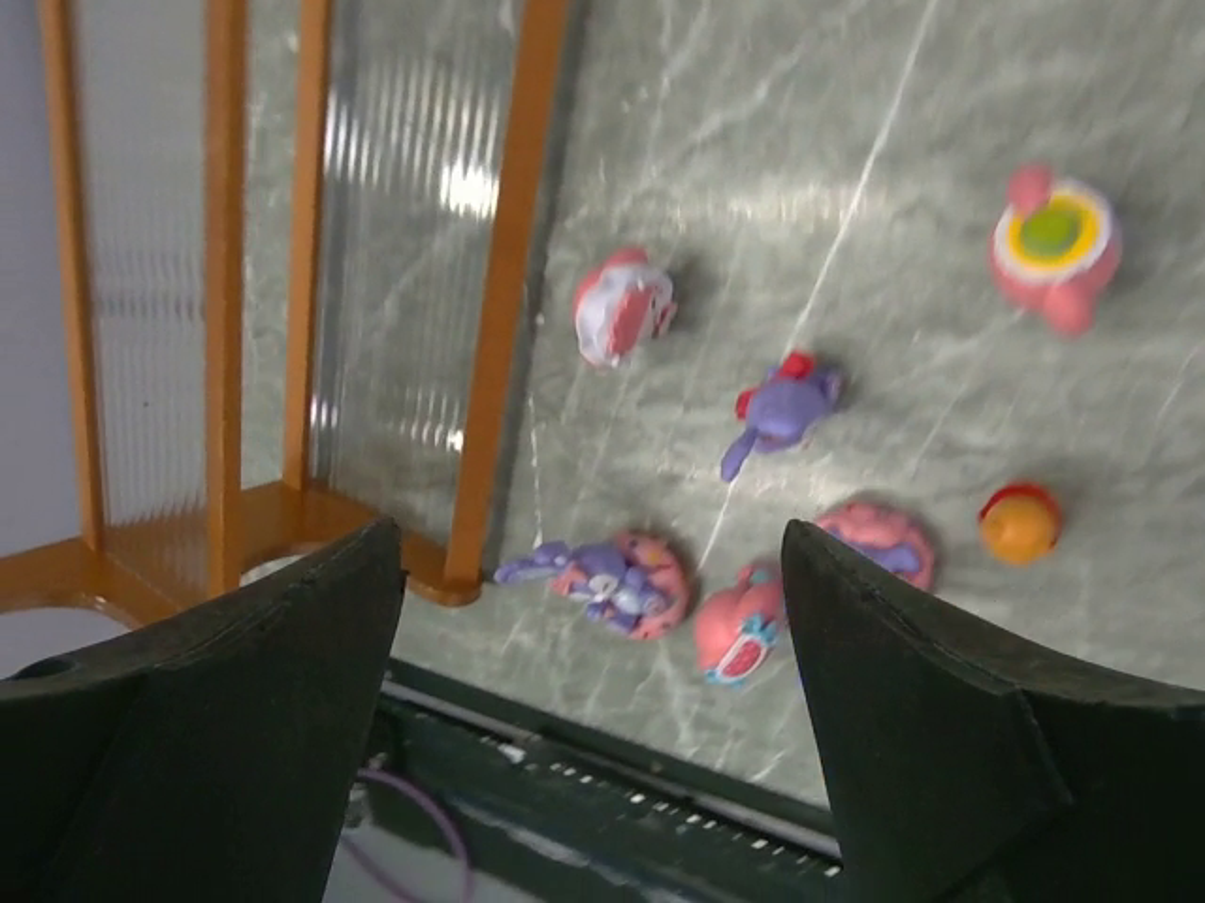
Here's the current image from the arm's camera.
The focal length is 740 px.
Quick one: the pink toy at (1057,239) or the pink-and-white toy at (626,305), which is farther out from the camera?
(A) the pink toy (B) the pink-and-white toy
(B)
